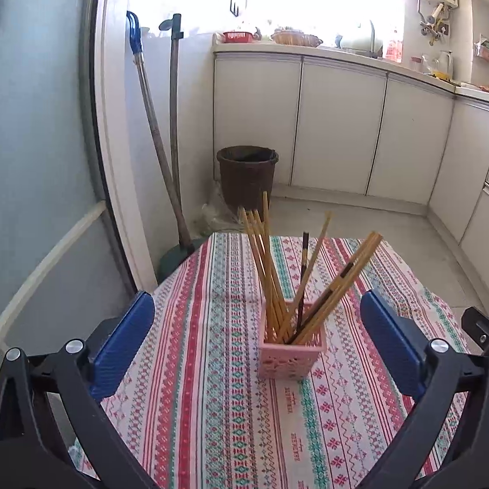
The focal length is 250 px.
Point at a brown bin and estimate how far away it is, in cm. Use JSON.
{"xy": [246, 166], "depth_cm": 94.0}
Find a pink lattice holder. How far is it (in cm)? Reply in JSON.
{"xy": [280, 361], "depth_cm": 27.0}
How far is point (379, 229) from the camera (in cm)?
113.4
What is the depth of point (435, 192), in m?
1.13
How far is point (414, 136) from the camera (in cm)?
102.9
